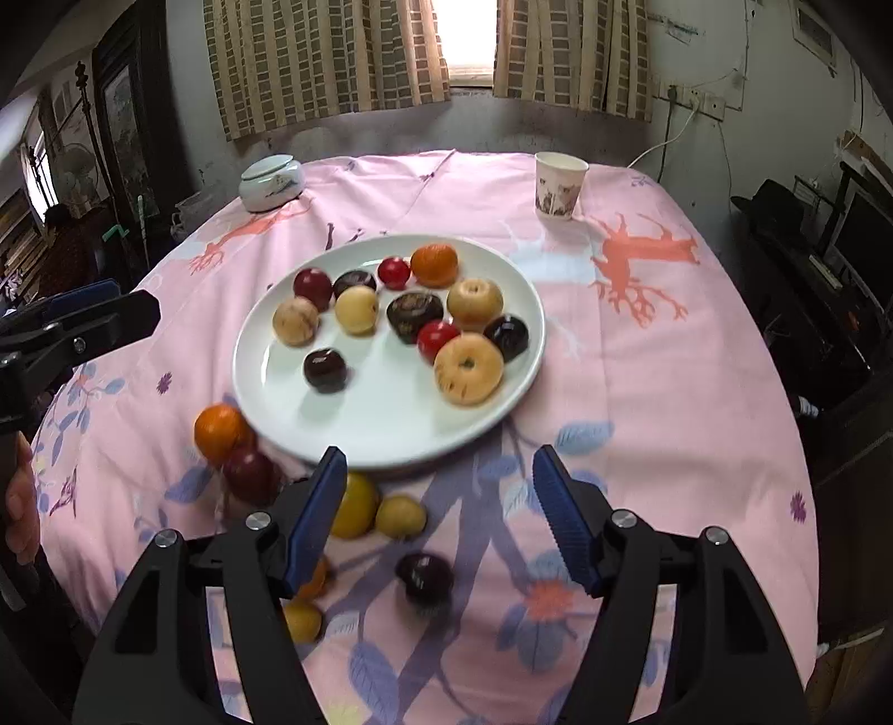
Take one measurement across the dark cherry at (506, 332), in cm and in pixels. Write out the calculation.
Real size: about 3.0 cm
Edge pixels: (496, 319), (522, 352)
Size in the image = sqrt((522 - 496)^2 + (352 - 319)^2) = 42 px
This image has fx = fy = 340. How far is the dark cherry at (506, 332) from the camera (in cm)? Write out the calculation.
Distance = focal length * real size / size in the image = 340 * 3.0 / 42 = 24.3 cm
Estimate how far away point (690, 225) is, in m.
0.40
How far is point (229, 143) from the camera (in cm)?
106.5
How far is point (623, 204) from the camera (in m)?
0.43
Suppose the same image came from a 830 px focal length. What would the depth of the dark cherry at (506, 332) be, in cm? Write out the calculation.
Distance = focal length * real size / size in the image = 830 * 3.0 / 42 = 59.3 cm
